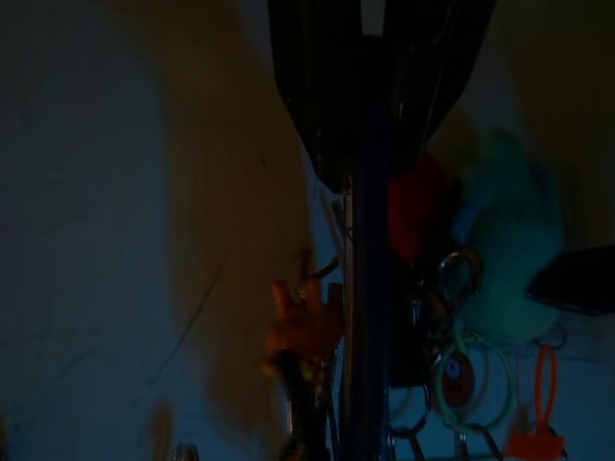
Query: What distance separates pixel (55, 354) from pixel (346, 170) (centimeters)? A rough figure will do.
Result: 12
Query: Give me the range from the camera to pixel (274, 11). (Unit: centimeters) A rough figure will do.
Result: 7
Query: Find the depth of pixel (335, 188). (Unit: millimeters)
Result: 90
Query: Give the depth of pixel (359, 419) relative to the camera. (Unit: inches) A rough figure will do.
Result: 3
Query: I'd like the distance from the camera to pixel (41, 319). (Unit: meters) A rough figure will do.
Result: 0.14
